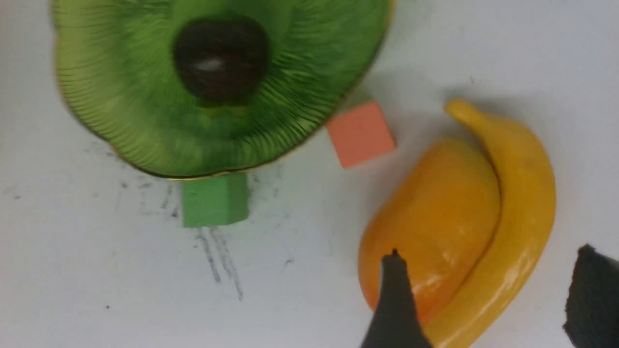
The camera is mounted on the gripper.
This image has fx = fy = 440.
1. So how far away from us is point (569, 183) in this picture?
0.267 meters
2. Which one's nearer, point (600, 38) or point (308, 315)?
point (600, 38)
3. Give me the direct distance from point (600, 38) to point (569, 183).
0.089 meters
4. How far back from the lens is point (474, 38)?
0.281 meters
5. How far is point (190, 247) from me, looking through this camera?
0.336 meters
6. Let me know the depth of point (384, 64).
0.295 meters
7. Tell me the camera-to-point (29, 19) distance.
0.366 meters
